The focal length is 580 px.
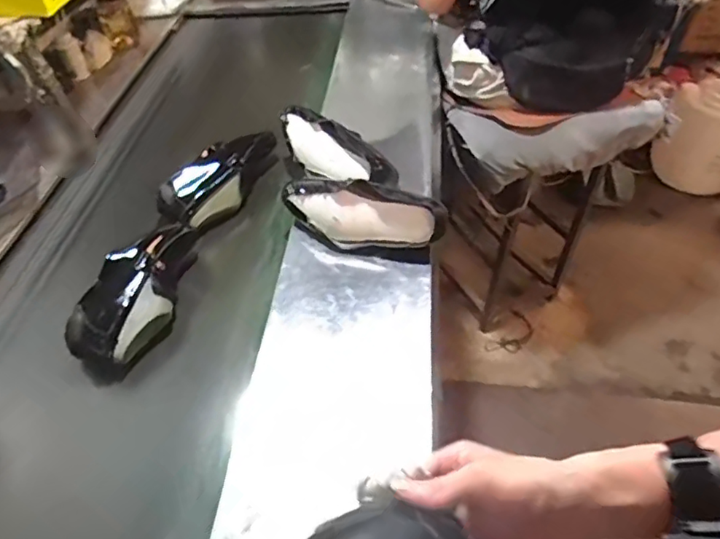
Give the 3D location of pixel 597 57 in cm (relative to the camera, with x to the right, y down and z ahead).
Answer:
(47.7, -42.8, 115.9)

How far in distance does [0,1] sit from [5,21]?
0.099ft

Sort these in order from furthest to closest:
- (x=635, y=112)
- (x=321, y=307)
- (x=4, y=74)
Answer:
(x=635, y=112), (x=4, y=74), (x=321, y=307)

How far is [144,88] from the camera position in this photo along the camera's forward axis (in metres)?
1.555

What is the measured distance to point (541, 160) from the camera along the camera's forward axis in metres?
1.220

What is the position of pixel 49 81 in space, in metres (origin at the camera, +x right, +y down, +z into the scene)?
(-0.542, -0.327, 1.004)

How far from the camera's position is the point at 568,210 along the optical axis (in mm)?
2012

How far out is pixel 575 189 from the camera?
6.561 ft

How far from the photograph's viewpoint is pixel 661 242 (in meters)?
1.852

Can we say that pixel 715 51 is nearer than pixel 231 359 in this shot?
No

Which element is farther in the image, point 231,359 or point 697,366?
point 697,366

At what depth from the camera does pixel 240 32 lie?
62.36 inches

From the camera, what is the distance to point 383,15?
5.152ft

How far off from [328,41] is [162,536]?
54.43 inches

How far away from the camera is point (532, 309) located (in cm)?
183.3

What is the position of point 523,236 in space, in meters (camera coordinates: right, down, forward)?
(0.544, -0.110, 1.916)

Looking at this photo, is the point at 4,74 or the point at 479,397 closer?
the point at 4,74

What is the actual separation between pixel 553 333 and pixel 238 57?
1.247 m

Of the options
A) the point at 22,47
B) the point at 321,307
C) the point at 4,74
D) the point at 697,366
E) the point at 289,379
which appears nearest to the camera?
the point at 289,379

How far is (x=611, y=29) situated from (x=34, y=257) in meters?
1.115

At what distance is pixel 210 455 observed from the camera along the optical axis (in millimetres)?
741

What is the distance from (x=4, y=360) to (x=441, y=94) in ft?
3.430

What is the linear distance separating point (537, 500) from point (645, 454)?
87 millimetres
